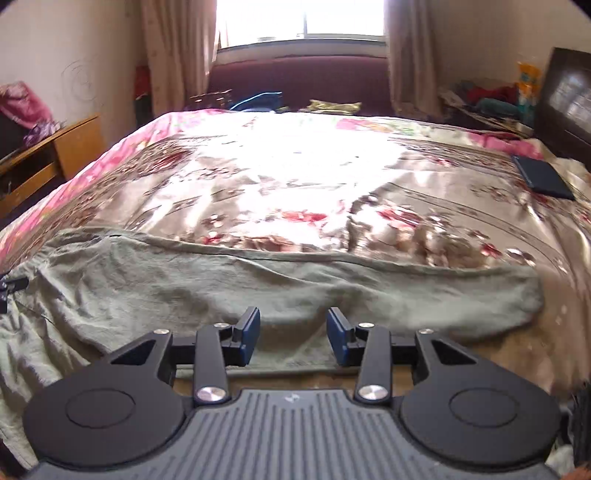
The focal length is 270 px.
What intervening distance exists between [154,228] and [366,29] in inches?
88.53

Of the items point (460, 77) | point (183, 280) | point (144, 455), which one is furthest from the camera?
point (460, 77)

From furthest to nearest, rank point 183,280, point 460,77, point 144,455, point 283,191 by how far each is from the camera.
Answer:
point 460,77, point 283,191, point 183,280, point 144,455

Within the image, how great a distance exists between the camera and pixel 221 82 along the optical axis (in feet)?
5.913

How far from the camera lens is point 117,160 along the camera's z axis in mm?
786

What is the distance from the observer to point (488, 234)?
13.19 inches

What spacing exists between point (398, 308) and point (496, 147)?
767 mm

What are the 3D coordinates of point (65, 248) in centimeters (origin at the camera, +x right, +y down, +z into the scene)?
(-42.3, 0.1, 38.1)

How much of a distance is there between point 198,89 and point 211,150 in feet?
5.198

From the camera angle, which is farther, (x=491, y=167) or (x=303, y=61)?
(x=303, y=61)

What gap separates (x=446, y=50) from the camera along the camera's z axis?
4.362 feet

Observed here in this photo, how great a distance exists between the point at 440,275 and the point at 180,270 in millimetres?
327

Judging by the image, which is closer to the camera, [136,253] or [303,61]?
[136,253]

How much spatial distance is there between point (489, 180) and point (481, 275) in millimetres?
323

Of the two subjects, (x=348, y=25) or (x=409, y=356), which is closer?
(x=409, y=356)

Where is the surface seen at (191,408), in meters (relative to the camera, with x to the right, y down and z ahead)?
(-0.023, 0.037, 0.052)

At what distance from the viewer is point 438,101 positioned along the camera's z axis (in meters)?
1.500

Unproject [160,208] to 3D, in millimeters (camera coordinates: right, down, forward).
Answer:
(-244, -73, 462)

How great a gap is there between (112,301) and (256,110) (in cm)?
151.8

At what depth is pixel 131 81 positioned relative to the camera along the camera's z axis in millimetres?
1775

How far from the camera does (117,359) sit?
0.208 feet

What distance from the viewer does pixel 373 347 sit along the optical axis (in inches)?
3.05

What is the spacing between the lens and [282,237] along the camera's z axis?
0.371 metres
